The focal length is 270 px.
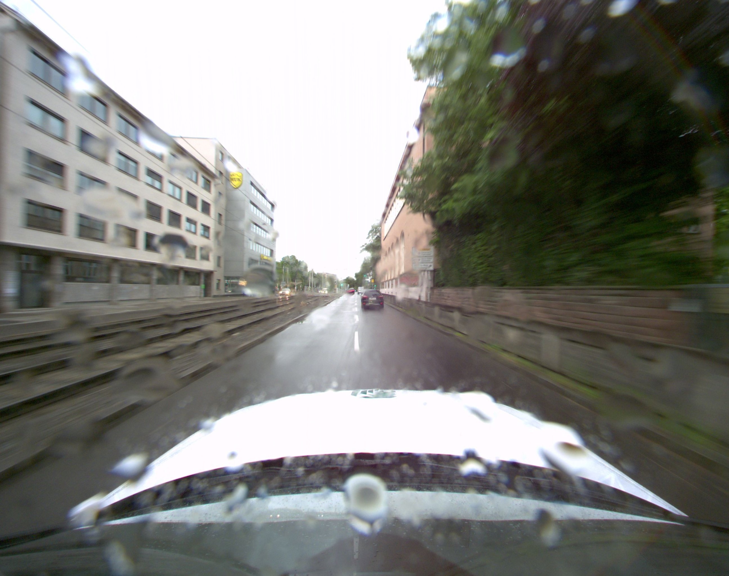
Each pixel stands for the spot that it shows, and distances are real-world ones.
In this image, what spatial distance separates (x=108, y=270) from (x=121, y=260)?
1.14 meters

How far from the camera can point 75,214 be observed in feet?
62.3

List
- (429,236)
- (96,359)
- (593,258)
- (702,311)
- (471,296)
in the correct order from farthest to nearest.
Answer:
(429,236), (471,296), (593,258), (96,359), (702,311)

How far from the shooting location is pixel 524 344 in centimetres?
529

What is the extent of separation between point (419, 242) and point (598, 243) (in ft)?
54.3

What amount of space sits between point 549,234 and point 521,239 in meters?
1.07

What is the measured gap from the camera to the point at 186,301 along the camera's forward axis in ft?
99.3

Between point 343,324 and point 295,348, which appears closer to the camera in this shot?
point 295,348

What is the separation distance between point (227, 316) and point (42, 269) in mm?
14210

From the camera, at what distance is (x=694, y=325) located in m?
4.86

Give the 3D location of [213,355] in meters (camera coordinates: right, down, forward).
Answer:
(-3.40, 1.47, 5.91)

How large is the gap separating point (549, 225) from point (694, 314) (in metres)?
4.09

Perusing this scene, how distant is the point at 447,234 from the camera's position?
15.6 m

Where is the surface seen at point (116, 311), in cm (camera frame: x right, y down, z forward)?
(-1693, 167, 1827)

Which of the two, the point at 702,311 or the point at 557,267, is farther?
the point at 557,267

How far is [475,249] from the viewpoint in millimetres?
12559

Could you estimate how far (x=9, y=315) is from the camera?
14.3 metres

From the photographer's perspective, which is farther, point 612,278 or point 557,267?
point 557,267

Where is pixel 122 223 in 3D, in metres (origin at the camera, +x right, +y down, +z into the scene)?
(-20.72, -5.20, 22.88)

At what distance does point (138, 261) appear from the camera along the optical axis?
80.5 ft

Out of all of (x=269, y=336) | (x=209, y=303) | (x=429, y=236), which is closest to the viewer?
(x=269, y=336)

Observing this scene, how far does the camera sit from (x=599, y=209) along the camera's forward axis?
653 cm

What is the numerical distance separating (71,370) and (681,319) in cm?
1072
